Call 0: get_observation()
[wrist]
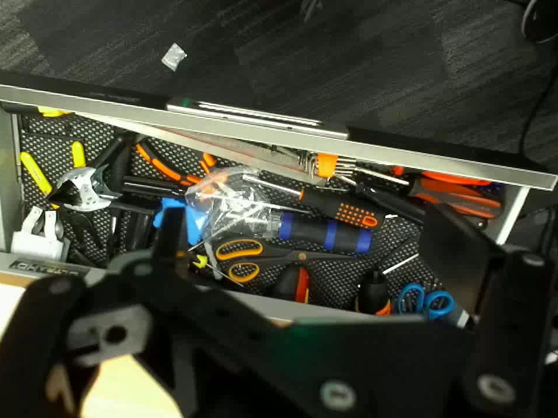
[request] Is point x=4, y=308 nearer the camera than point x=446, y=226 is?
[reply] No.
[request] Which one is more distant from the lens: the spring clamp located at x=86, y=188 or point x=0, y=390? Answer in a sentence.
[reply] I think the spring clamp located at x=86, y=188.
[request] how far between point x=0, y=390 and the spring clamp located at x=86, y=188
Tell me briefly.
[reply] About 479mm.
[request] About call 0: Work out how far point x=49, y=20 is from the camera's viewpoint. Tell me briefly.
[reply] Roughly 1208mm.
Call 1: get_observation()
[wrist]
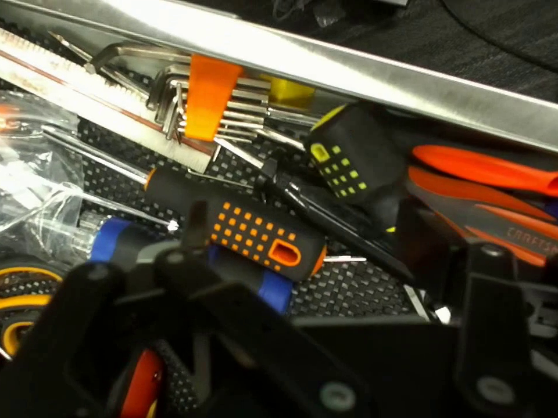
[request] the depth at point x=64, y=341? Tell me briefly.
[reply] About 82mm.
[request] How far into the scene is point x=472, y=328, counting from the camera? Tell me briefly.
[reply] About 85mm.
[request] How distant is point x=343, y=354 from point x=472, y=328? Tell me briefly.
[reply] Close to 25mm.
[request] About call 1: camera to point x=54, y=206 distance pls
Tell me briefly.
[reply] About 263mm from the camera.
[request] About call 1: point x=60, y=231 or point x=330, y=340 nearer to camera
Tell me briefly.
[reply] Point x=330, y=340, by the look of it.
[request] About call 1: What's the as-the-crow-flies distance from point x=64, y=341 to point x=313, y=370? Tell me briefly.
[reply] Approximately 50mm.
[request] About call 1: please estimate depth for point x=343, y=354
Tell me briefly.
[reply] Estimated at 85mm.
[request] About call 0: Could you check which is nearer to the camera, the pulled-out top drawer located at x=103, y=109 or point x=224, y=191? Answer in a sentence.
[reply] It looks like the pulled-out top drawer located at x=103, y=109 is nearer.
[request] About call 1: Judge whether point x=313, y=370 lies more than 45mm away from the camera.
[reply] Yes.
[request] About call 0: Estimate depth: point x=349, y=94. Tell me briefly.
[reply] Around 1311mm.
